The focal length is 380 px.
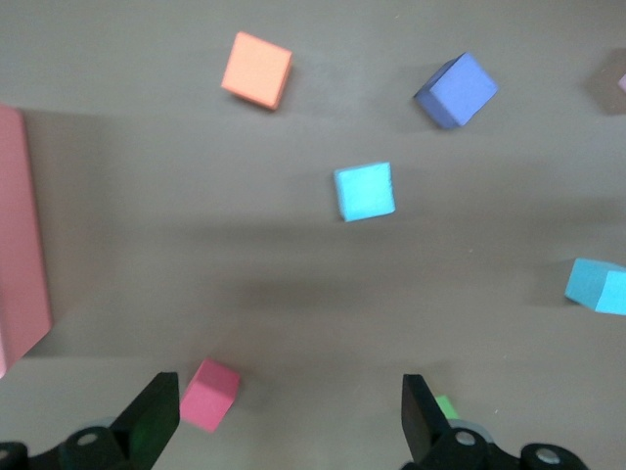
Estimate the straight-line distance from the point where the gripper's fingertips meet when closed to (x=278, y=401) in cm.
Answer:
45.7

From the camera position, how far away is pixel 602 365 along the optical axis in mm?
598

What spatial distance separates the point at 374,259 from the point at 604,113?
14.46 inches

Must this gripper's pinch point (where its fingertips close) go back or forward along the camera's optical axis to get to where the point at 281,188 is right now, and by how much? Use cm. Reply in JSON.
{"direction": "forward", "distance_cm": 34.0}

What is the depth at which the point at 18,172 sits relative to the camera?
45.5 centimetres

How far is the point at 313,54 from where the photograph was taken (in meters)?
0.47

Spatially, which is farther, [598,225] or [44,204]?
[598,225]

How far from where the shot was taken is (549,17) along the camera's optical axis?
0.47 m

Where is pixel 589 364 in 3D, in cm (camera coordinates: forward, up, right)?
(59.6, -19.9, 43.3)

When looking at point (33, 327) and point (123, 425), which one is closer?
point (123, 425)

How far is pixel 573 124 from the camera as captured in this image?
50.7 centimetres

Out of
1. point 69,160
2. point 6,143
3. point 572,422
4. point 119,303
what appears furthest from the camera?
point 572,422

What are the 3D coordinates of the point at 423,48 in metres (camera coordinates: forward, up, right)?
(0.475, 0.240, 0.135)

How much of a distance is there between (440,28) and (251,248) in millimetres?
371

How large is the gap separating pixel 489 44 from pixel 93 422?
77.0cm

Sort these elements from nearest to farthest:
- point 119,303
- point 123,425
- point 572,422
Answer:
point 123,425 < point 119,303 < point 572,422

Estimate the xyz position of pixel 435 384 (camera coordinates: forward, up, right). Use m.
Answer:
(0.588, -0.226, 0.186)

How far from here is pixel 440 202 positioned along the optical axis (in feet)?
1.71

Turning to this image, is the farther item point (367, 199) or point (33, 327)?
point (33, 327)

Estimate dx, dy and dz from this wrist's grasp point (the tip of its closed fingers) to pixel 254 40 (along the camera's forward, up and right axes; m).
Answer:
(0.241, 0.276, -0.056)

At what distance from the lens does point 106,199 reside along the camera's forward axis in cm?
49.4

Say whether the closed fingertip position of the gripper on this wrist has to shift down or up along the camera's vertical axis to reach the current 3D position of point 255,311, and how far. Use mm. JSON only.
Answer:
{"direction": "down", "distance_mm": 42}

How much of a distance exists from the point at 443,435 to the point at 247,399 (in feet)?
1.70

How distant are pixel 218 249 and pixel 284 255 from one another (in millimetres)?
90

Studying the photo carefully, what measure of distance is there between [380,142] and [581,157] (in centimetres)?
28.2

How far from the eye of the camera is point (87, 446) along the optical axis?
10.0cm

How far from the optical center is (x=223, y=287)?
0.53 metres
